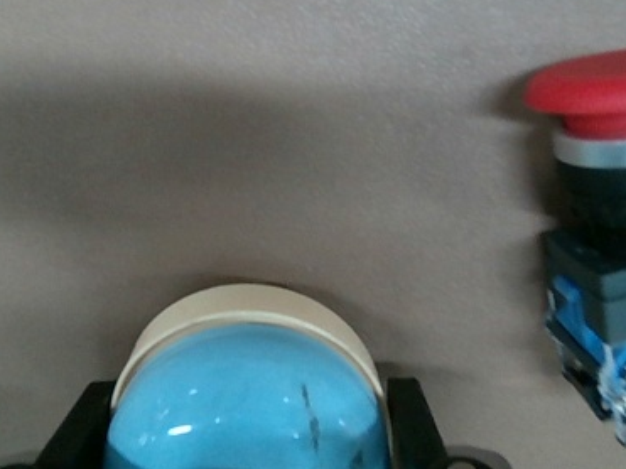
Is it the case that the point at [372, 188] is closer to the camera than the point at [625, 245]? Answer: No
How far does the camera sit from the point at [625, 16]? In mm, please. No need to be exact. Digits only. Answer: 140
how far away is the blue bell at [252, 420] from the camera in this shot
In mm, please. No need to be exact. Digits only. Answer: 122
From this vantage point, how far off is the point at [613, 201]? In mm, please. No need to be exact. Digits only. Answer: 124
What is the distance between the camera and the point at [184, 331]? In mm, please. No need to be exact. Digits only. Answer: 136
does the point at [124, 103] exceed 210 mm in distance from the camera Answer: No
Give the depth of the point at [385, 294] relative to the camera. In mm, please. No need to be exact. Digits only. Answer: 156
